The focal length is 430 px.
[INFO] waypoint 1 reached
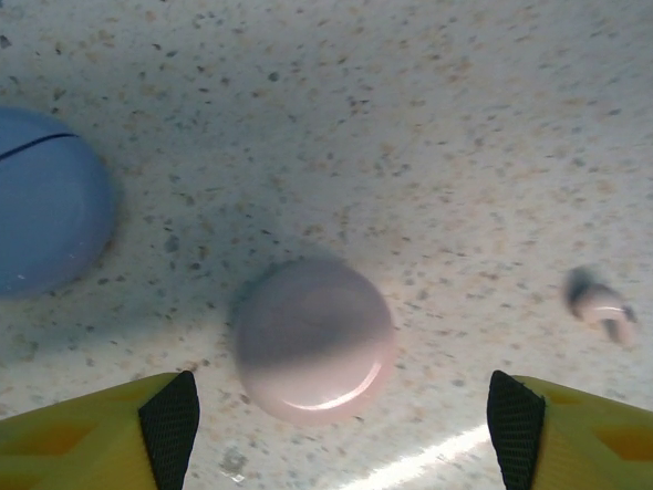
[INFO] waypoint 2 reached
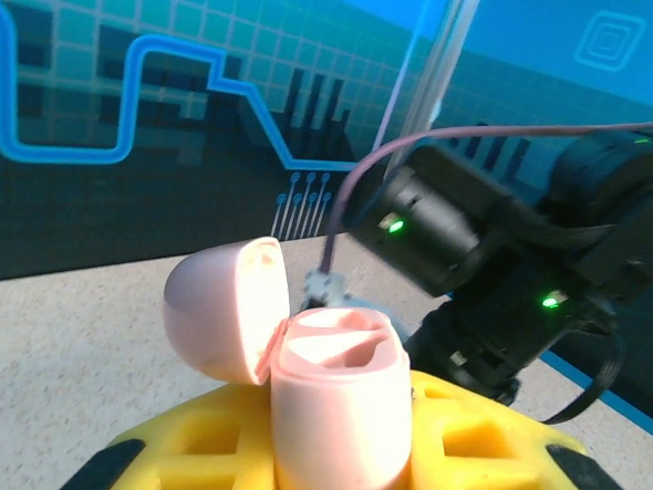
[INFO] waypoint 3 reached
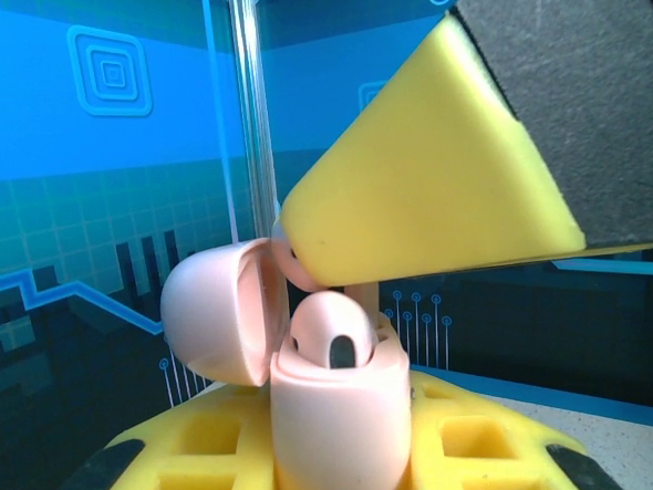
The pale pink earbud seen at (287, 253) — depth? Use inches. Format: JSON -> {"answer_in": 2.9}
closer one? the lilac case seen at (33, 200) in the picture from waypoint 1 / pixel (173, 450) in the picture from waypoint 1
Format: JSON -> {"answer": "pixel (173, 450) in the picture from waypoint 1"}
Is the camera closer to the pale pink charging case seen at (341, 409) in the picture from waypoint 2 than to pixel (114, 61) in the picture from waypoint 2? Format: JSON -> {"answer": true}
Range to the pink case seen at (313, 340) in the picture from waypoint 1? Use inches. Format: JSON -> {"answer_in": 4.9}
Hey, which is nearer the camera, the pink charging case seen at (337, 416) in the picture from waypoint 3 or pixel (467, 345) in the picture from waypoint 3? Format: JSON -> {"answer": "pink charging case seen at (337, 416) in the picture from waypoint 3"}
